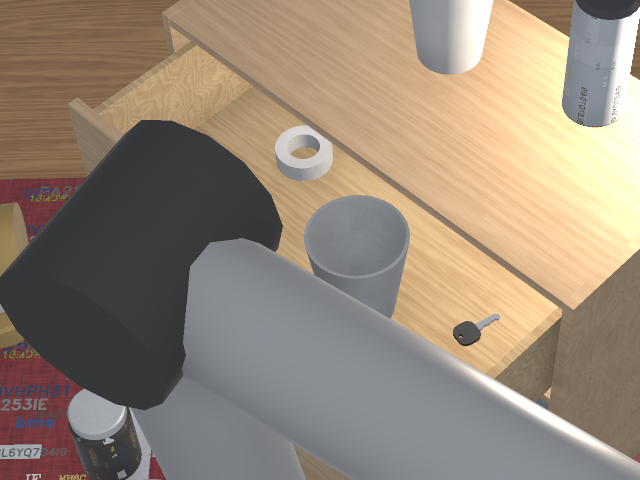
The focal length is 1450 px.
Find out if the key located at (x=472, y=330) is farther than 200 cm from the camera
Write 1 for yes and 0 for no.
0
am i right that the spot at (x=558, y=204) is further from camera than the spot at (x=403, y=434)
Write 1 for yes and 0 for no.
1
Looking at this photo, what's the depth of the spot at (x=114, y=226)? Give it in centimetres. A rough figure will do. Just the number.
72
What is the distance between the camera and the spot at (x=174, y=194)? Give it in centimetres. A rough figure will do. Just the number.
73
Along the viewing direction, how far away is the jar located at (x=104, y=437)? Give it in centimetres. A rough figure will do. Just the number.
148
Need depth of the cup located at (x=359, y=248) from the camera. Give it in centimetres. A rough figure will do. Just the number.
130
